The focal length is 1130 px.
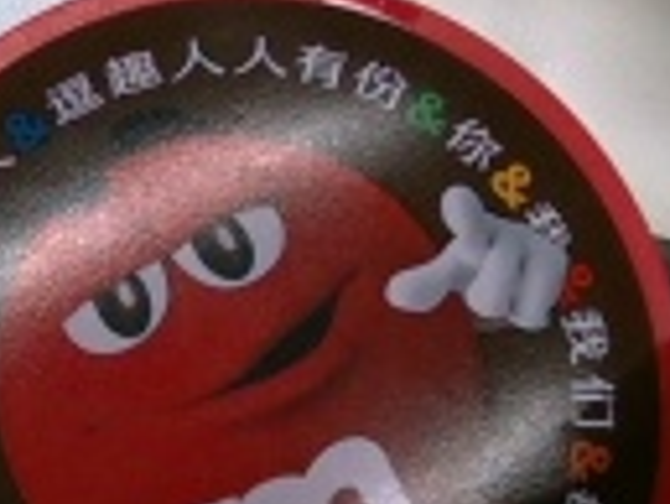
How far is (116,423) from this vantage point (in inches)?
2.85

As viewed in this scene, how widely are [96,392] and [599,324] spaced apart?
0.03 m

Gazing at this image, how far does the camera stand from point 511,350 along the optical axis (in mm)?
77

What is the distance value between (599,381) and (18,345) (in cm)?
3.9

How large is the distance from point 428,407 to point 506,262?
0.036 ft

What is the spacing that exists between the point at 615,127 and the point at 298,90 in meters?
0.09

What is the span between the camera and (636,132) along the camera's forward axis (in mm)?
157

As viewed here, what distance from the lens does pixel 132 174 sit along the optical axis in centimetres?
7.4

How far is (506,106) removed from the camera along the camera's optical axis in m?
0.08

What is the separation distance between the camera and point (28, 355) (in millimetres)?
72

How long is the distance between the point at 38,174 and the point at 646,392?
43 millimetres

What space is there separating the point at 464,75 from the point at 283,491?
0.03 m

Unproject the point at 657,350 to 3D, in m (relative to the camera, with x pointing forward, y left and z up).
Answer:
(0.080, -0.021, -0.007)

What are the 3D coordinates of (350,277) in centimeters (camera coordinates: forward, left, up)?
(7.5, -0.1, -0.2)

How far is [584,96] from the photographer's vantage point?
157 millimetres

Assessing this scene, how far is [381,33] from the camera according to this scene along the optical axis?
0.08 meters

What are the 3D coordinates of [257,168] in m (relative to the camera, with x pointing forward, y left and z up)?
(0.075, 0.005, 0.005)

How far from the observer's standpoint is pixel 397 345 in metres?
0.08
